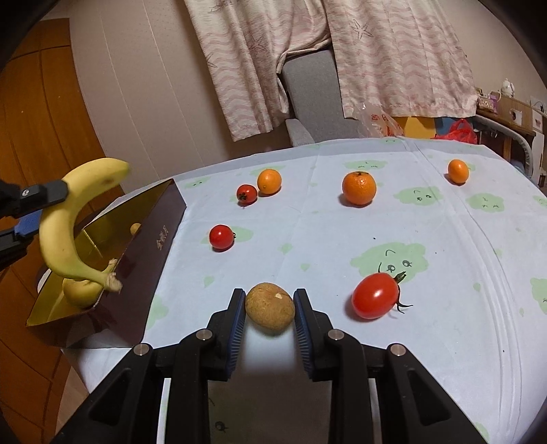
Camera-to-surface at 182,306 range?
=> around 6.7 in
How far does the surface at 364,149 lie from the point of view of this shot?
=> around 13.9 in
Camera-to-surface at 264,375 range?
=> around 4.3 in
